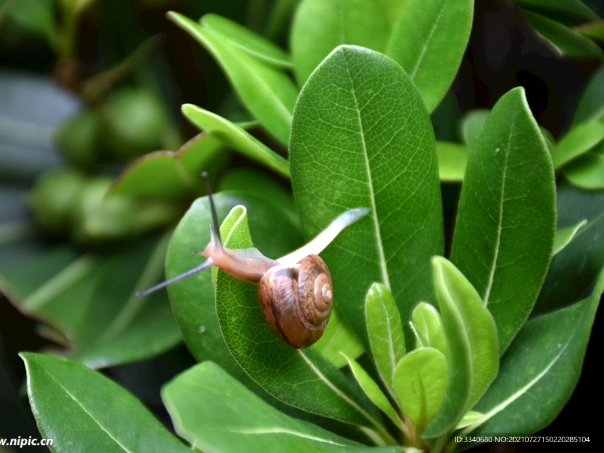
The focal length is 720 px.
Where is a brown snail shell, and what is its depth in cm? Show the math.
Position in the image: (297, 300)
Endpoints: (293, 346), (303, 258)
Span in the image = √((303 − 293)² + (346 − 258)²) = 89 px
True span ≈ 1.4 cm
Distance = focal length × true span ÷ span in the image = 720 × 1.4 ÷ 89 = 11.3 cm
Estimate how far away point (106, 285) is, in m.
0.178
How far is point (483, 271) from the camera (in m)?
0.129
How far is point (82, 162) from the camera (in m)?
0.191
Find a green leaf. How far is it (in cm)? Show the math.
Position in the image: (368, 177)
Endpoints: (347, 46), (409, 344)
Span in the image = √((409 − 347)² + (344 − 46)²) = 304 px
True span ≈ 5.4 cm
Distance = focal length × true span ÷ span in the image = 720 × 5.4 ÷ 304 = 12.8 cm
